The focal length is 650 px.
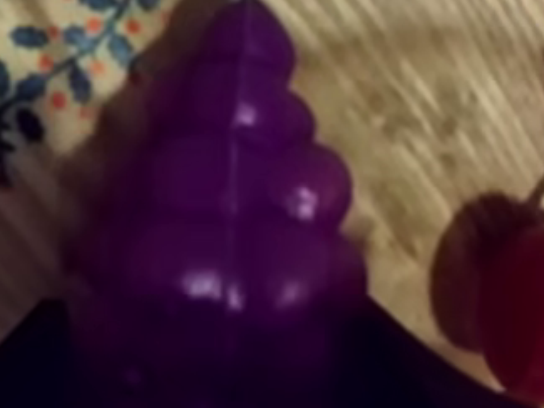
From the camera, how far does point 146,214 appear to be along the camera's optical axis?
0.108m

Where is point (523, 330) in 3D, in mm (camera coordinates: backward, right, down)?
(-154, 64, 32)

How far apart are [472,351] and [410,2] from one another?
0.347 feet

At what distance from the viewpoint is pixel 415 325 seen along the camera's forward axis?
0.183m

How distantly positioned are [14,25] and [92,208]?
4.5cm

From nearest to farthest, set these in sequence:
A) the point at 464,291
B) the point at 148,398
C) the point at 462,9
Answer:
the point at 148,398
the point at 462,9
the point at 464,291

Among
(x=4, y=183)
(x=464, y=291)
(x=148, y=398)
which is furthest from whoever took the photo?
(x=464, y=291)

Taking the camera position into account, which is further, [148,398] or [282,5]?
[282,5]

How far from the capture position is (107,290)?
0.107m

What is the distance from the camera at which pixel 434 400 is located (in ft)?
0.286

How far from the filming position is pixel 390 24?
0.500 ft

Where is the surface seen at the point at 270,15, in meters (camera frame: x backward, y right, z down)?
(-0.121, 0.000, -0.036)

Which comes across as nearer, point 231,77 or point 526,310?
point 231,77

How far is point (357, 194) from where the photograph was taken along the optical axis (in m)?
0.167

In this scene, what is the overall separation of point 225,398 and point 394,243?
0.085 m

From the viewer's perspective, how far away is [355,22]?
0.150m

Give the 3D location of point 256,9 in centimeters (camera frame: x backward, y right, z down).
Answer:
(-11.9, -0.2, -3.7)

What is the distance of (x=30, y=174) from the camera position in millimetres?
137

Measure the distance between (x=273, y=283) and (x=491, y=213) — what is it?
0.098 m

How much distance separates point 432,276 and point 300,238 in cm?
8.3

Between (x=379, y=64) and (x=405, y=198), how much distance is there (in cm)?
3.7

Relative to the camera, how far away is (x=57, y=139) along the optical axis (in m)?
0.136

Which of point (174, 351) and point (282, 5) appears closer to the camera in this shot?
point (174, 351)
